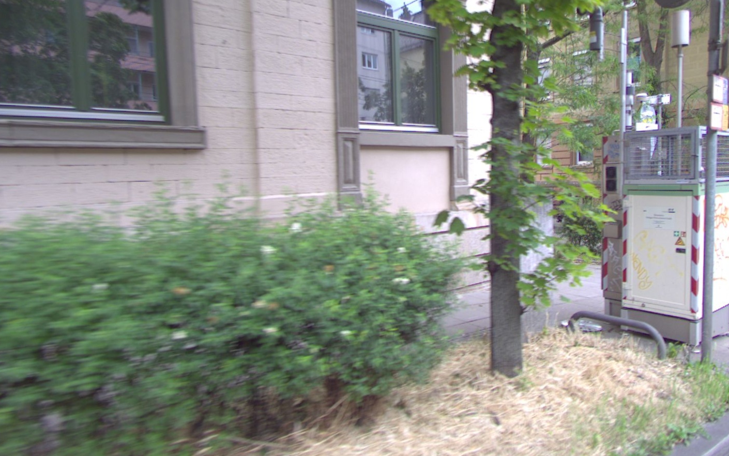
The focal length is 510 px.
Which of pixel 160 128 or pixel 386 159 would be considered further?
pixel 386 159

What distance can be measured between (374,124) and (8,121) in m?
3.62

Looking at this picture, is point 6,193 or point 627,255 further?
point 627,255

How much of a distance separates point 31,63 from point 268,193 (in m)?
2.28

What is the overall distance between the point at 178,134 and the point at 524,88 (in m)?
3.12

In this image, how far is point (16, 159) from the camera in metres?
4.18

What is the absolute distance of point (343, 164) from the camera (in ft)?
19.1

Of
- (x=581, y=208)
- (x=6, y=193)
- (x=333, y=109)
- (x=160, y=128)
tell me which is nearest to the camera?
(x=581, y=208)

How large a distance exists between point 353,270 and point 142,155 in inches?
96.3

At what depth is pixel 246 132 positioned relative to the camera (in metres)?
5.24

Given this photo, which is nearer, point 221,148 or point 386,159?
point 221,148

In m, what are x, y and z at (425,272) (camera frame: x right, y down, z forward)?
(0.79, 0.54, 6.52)

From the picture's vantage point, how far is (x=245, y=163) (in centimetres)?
526

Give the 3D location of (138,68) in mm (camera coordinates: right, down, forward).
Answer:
(-2182, -1495, 5104)

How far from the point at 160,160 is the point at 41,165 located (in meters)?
0.90

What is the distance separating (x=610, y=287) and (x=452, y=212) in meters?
3.31

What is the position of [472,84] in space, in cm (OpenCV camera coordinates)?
(72, -91, 333)

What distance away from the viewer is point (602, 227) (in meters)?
2.98

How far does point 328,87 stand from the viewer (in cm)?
569

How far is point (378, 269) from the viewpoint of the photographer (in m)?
6.17

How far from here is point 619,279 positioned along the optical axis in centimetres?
517

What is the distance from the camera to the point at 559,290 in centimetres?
742

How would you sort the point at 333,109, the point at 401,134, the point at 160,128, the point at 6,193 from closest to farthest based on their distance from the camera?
the point at 6,193 < the point at 160,128 < the point at 333,109 < the point at 401,134
